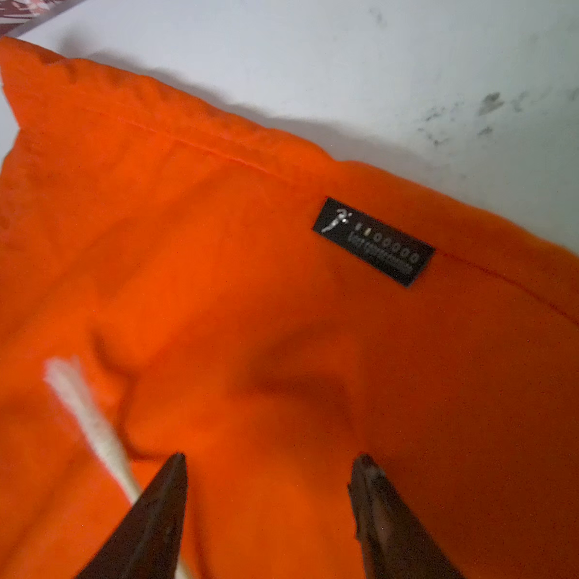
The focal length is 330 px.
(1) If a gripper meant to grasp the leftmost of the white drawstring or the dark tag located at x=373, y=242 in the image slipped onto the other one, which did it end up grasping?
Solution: the dark tag
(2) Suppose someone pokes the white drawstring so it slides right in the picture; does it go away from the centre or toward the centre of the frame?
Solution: toward the centre
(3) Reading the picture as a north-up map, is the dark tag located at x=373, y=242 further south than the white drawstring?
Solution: no
